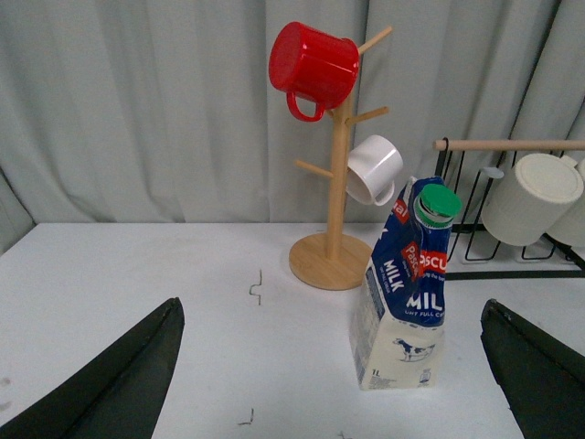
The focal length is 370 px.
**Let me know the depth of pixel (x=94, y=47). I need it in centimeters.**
Approximately 44.7 centimeters.

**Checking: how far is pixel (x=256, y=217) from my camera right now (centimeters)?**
Approximately 62.7 centimeters.

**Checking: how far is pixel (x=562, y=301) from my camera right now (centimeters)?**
Approximately 47.9 centimeters.

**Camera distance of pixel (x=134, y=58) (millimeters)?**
Approximately 469 millimeters.

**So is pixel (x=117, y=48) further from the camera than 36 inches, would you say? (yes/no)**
No.

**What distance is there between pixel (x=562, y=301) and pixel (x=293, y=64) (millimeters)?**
Approximately 457 millimeters.

